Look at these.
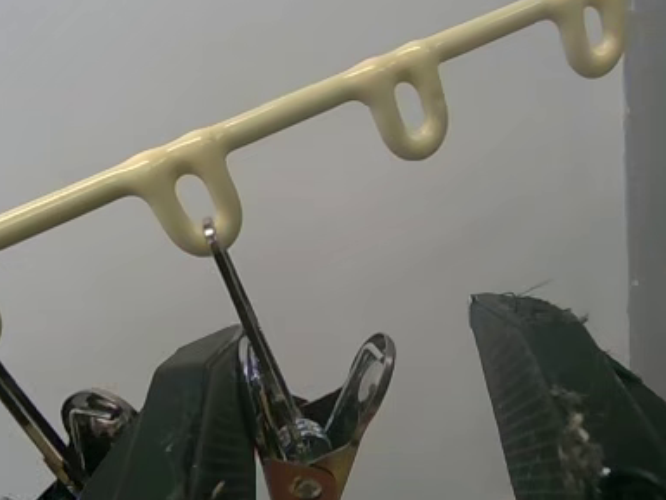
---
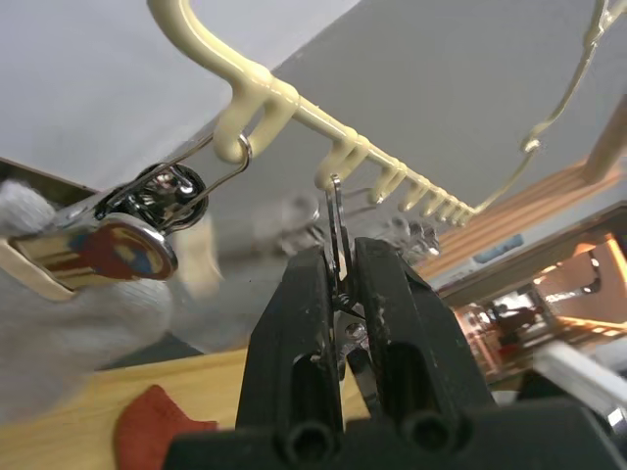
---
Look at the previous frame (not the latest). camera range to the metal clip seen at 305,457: 10.4 centimetres.
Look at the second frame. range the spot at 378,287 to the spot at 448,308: 1.4 centimetres.
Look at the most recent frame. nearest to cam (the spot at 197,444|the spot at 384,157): The spot at 197,444.
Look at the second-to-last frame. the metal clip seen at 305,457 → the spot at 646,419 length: 5.2 centimetres.
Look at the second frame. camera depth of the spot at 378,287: 7.5 centimetres.
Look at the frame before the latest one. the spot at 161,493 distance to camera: 6.6 centimetres.
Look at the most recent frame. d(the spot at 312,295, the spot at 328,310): 0.5 centimetres.
